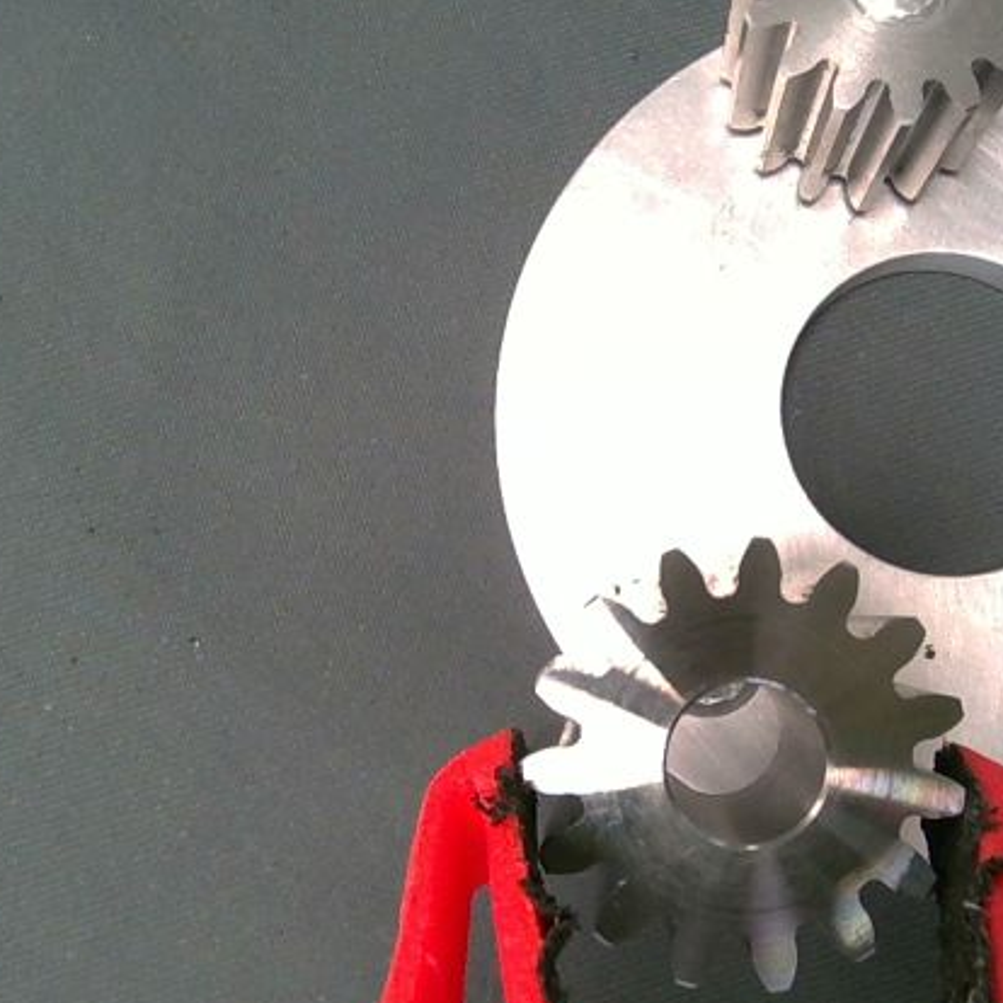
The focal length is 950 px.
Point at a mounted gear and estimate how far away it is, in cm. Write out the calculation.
Pixel: (744, 735)
Opposite edges: (603, 938), (852, 634)
Apparent span = √((852 − 603)² + (938 − 634)²) = 393 px
Real span ≈ 3.6 cm
Depth = focal length × real span / apparent span = 950 × 3.6 / 393 = 8.7 cm
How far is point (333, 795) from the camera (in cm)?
14.2
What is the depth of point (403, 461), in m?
0.15
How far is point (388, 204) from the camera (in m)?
0.15
